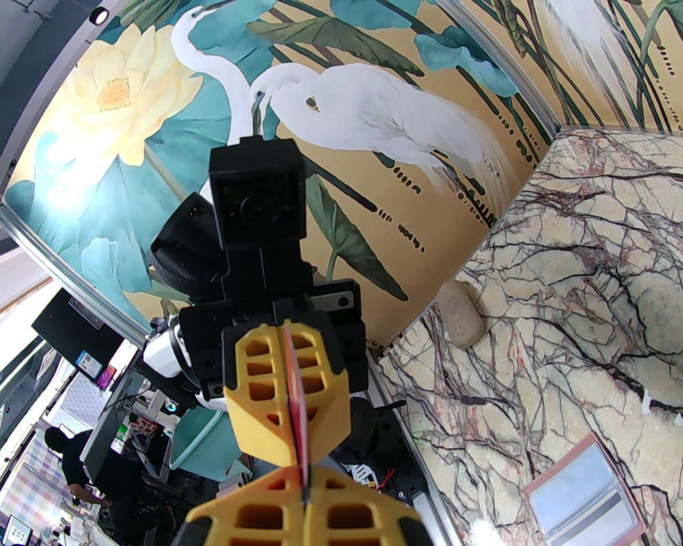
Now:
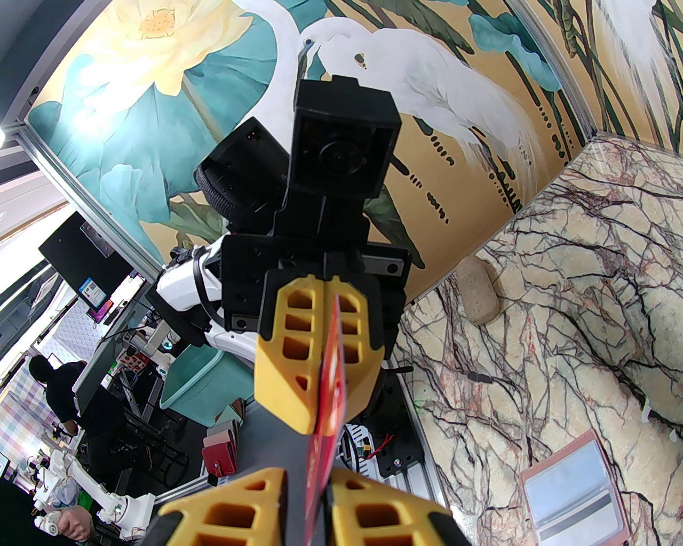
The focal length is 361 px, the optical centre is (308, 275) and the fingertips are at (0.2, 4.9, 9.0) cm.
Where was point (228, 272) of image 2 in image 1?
[190, 342]
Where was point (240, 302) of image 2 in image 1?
[210, 369]
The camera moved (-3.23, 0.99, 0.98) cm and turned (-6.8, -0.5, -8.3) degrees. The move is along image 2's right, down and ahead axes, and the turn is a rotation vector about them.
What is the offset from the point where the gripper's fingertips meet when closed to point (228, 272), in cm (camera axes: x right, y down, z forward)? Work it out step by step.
Same point in image 1: (190, 342)
Lens distortion: too large to triangulate
Depth by eye ≈ 18.3 cm
Right of the camera ≈ -4.2 cm
Down from the camera ≈ -0.2 cm
From the fingertips = (right, down, depth) − fingertips = (-4.2, -0.2, 18.3) − (0.2, 4.9, 9.0) = (-4.4, -5.1, 9.3) cm
Would the fingertips close on that exact spot? no
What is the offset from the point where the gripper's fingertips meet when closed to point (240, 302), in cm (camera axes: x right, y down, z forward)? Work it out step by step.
Same point in image 1: (210, 369)
Lens distortion: too large to triangulate
Depth by eye ≈ 19.4 cm
Right of the camera = (x − centre x) × depth ÷ focal length = (240 − 308) × 19.4 ÷ 361 = -3.7 cm
Down from the camera = (y − centre y) × depth ÷ focal length = (302 − 275) × 19.4 ÷ 361 = 1.5 cm
From the fingertips = (right, down, depth) − fingertips = (-3.7, 1.5, 19.4) − (0.2, 4.9, 9.0) = (-3.9, -3.4, 10.4) cm
Would the fingertips close on that exact spot? no
